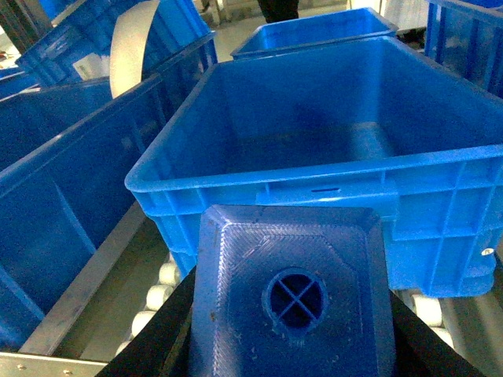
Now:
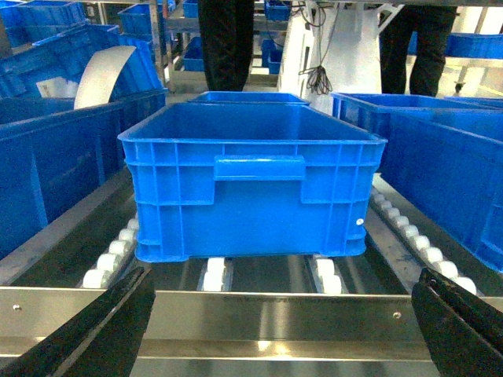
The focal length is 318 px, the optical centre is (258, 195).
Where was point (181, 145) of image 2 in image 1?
[207, 188]
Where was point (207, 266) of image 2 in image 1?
hidden
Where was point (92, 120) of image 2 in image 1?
[125, 111]
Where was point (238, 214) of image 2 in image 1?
hidden
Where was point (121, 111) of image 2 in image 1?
[160, 85]
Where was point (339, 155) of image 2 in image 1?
[459, 175]
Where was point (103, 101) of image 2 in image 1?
[135, 80]
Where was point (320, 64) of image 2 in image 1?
out of view
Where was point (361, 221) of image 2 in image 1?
[491, 250]
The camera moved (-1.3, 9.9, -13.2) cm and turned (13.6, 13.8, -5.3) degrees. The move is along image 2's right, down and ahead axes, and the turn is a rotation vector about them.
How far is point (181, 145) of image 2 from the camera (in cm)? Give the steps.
In image 1: (207, 188)
Lens distortion: small
Corrected for the turn = (207, 188) rotated by (-13.6, -13.8, 5.3) degrees = (118, 258)
Shift in y = 258 - 145 = 113 px
Pixels from centre = 258 - 195 = 63 px
Depth = (focal length × move down - pixels from centre × move ahead) / shift = (318 × 9.9 - 63 × (-13.2)) / 113 = (3148.2 - (-831.6)) / 113 = 3979.8 / 113 = 35.2 cm
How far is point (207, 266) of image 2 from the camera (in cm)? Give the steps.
In image 1: hidden, so can't triangulate
Estimated depth ≈ 42.7 cm
